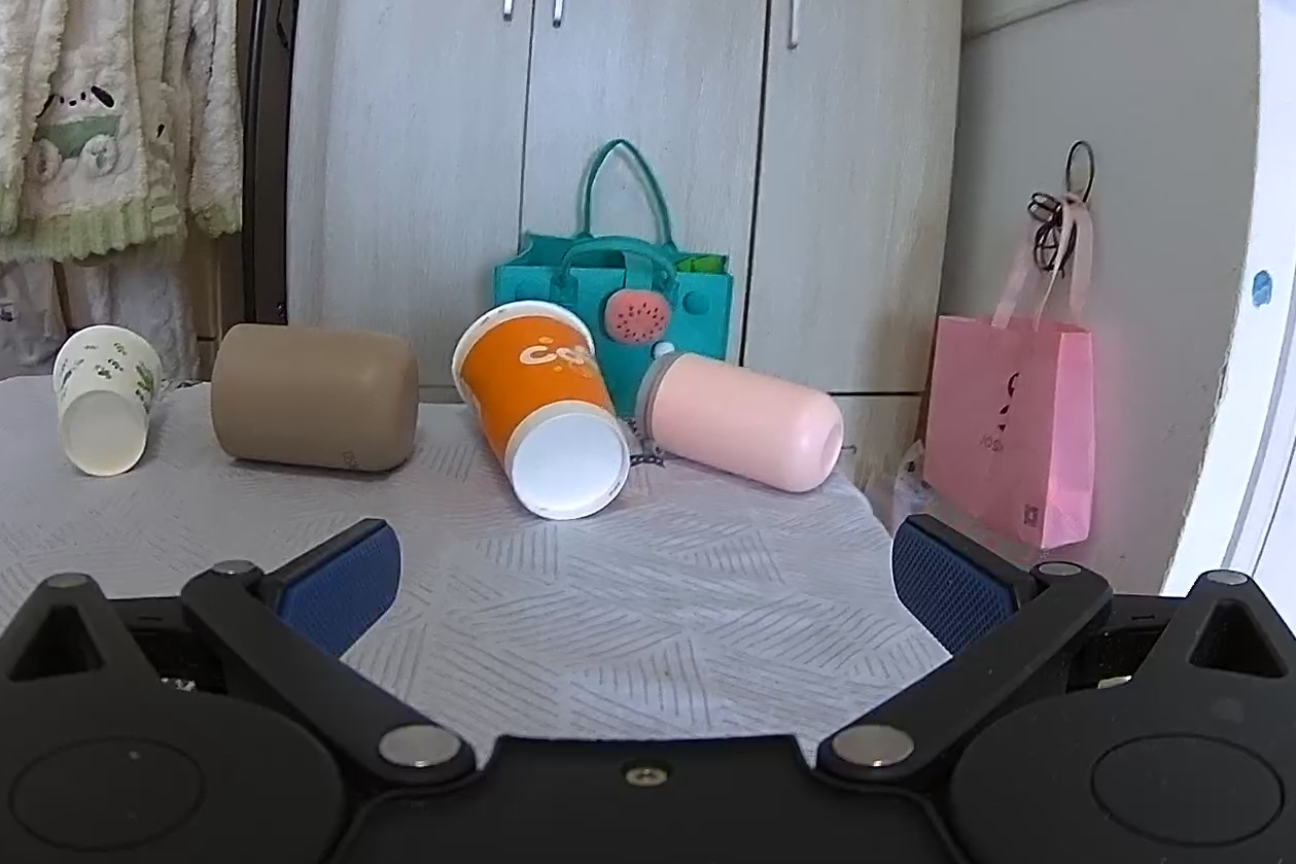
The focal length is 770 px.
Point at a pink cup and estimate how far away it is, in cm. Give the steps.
Pixel: (744, 417)
Opposite edges: (640, 392), (840, 452)
Size in pixels = sqrt((840 - 640)**2 + (452 - 392)**2) = 209 px
True size ~ 12.1 cm
Distance = focal length * true size / size in pixels = 770 * 12.1 / 209 = 44.6 cm
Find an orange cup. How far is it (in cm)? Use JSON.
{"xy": [545, 417], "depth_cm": 35.8}
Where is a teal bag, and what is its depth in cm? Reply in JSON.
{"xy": [618, 290], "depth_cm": 92.4}
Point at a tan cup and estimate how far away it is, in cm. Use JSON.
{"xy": [313, 395], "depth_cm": 36.8}
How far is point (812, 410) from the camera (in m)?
0.414
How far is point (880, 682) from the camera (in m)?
0.257
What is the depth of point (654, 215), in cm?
111.7
